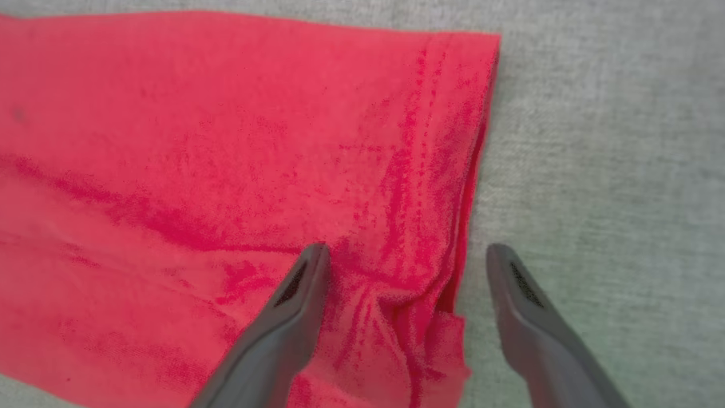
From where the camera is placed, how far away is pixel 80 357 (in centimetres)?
15.2

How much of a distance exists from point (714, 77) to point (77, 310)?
8.80 inches

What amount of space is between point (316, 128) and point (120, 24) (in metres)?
0.082

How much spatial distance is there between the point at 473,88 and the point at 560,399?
7.8cm

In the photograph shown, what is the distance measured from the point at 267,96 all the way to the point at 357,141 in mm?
34

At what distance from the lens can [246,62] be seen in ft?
0.423

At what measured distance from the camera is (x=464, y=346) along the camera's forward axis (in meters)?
0.113

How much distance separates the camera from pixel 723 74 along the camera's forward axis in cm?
9.4

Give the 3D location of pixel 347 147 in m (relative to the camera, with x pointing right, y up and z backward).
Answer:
(-0.004, 0.017, -0.118)

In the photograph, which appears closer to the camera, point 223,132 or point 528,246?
point 528,246

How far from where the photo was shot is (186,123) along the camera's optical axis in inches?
5.43

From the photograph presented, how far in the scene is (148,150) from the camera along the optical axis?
14.3 cm

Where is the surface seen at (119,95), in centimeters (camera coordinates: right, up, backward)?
(-8.4, 3.8, -14.5)

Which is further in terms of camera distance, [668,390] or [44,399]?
[44,399]

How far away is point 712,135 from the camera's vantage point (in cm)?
9.4

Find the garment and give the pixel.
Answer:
(172,148)

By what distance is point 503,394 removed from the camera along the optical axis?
109 millimetres

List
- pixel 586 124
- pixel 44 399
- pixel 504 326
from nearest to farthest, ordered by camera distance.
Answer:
pixel 504 326 < pixel 586 124 < pixel 44 399
